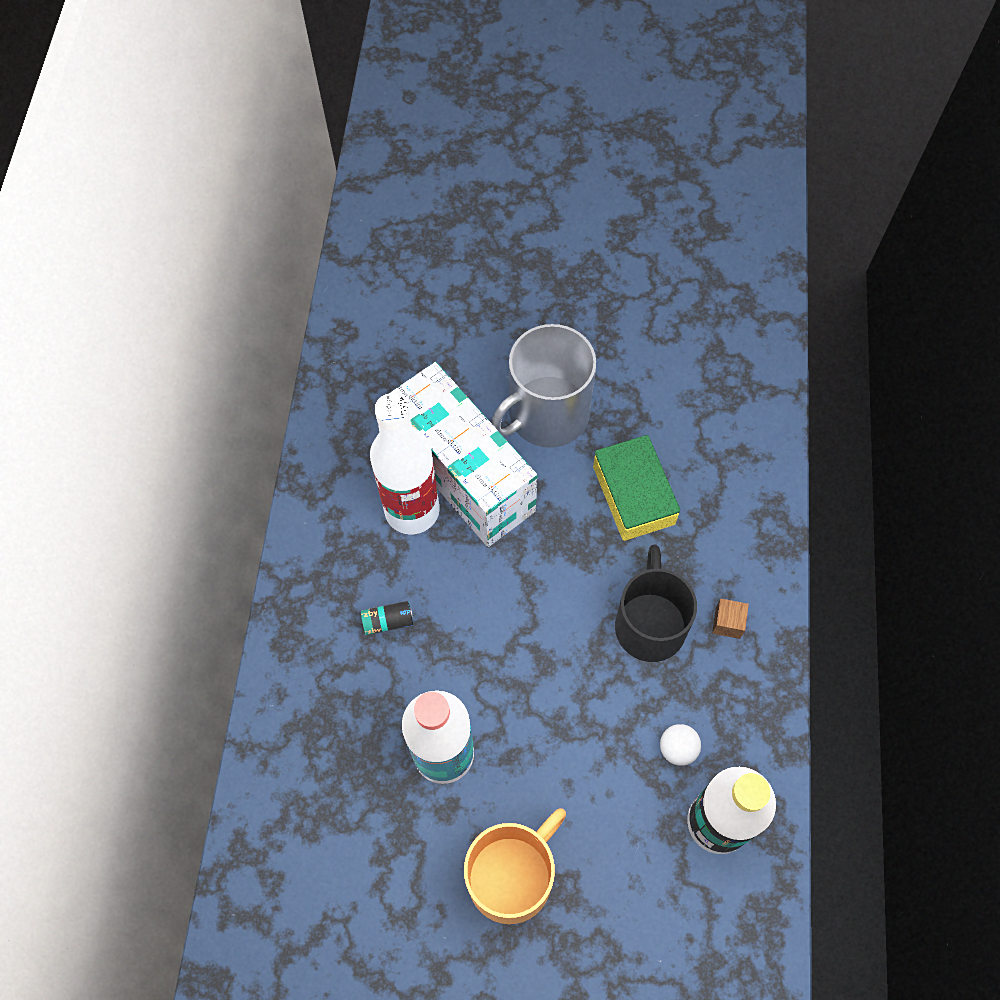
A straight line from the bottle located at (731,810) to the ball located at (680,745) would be 13.4 cm long.
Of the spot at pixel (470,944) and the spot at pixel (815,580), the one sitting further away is the spot at pixel (815,580).
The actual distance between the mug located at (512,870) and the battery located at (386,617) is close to 27.7 cm.
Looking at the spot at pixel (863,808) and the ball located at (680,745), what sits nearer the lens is the ball located at (680,745).
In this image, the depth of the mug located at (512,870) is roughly 110.1 cm.
